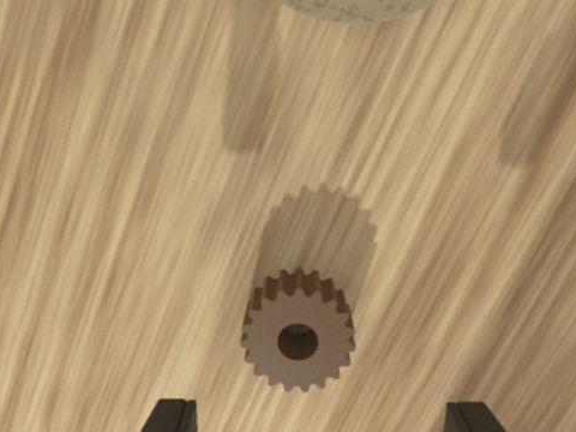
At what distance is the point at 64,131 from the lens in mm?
165

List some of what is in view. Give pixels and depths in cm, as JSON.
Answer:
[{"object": "gear", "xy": [298, 348], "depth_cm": 17.2}]

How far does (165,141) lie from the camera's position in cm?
16.5

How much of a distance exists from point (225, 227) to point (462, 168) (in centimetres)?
8.3

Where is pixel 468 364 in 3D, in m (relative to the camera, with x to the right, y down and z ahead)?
(0.067, 0.055, 0.184)

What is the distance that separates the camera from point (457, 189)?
16.7 cm

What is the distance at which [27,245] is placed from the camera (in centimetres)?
17.6

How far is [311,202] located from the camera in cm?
17.0

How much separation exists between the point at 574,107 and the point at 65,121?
167 millimetres

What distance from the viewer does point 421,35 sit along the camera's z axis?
0.155 metres

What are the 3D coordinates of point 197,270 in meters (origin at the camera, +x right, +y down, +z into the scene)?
(-0.033, 0.020, 0.177)

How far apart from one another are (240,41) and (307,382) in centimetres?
11.4

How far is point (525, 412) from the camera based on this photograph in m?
0.189

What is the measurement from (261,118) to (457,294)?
0.094 meters

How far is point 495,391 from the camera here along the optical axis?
187 mm
